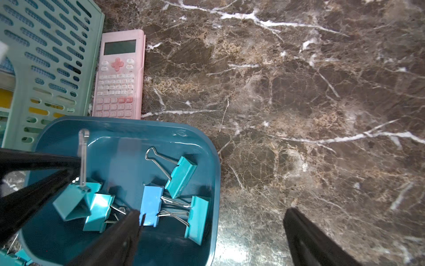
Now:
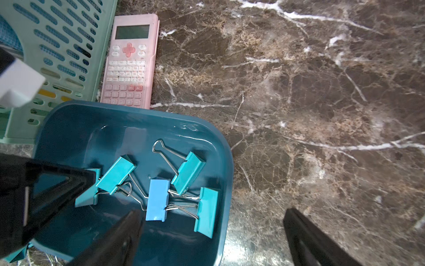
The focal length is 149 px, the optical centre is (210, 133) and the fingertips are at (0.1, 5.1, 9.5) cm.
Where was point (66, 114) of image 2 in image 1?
[59, 130]
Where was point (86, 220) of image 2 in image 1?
[82, 232]
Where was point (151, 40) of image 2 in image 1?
[138, 53]
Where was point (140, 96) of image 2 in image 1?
[131, 107]
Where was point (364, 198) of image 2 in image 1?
[344, 186]
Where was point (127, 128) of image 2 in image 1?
[120, 139]
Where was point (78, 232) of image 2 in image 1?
[74, 245]
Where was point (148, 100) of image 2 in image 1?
[138, 110]
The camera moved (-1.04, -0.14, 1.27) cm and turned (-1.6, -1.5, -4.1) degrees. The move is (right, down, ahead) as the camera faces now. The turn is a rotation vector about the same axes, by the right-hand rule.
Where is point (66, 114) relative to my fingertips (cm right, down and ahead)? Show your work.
Match in image 1: (59, 130)
Lens distortion: small
Without the rotation = (59, 130) rotated by (1.6, 1.5, 4.1) degrees = (67, 116)
Disparity in y = 116 - 114 = 2 px, too small to triangulate
Depth by eye ≈ 19.5 cm
Right of the camera ≈ -18.9 cm
Down from the camera ≈ -2.3 cm
From the fingertips = (right, down, depth) - fingertips = (-18.9, -2.3, 19.5) - (0.1, 5.1, 9.5) = (-19.0, -7.4, 10.0) cm
Between the fingers? no
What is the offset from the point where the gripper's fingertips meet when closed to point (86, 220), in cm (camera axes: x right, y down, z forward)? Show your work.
Match in image 1: (82, 232)
Lens distortion: small
Without the rotation = (82, 232) rotated by (1.6, 1.5, 4.1) degrees = (84, 215)
Disparity in y = 215 - 220 = -5 px, too small to triangulate
Depth by eye ≈ 21.3 cm
Right of the camera ≈ -17.8 cm
Down from the camera ≈ 11.6 cm
From the fingertips = (right, down, depth) - fingertips = (-17.8, 11.6, 21.3) - (0.1, 5.1, 9.5) = (-17.9, 6.5, 11.8) cm
Between the fingers? no
